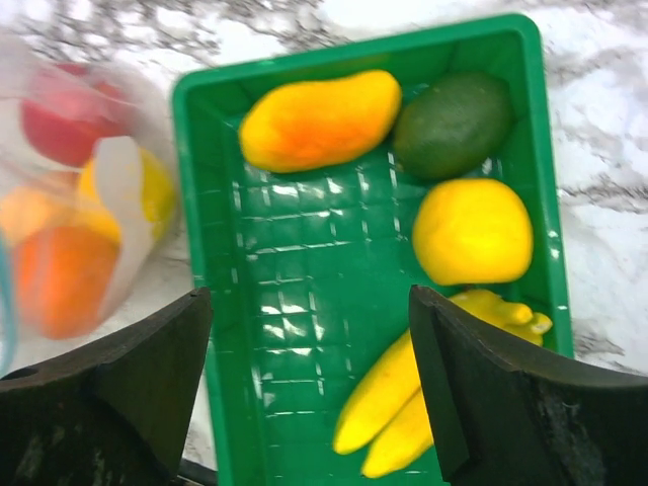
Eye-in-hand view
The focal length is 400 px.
### If a plate must go to the left of both the yellow fruit at column 473, row 232 and the orange at column 64, row 265 in the image, which one must it go beside, the yellow fruit at column 473, row 232 or the orange at column 64, row 265?
1. the yellow fruit
2. the orange
2.

### If the photo is rotated 90 degrees clockwise, which ends up farther right: the red apple at column 71, row 110 or the orange at column 64, row 265?
1. the orange
2. the red apple
2.

### If the picture were gradually cropped from its left side, which of the orange at column 64, row 265 or the yellow fruit at column 473, row 232 would survive longer?
1. the yellow fruit
2. the orange
1.

### Would someone who claims the round toy fruit at column 158, row 192 lies right of the image centre be mistaken?
1. no
2. yes
2.

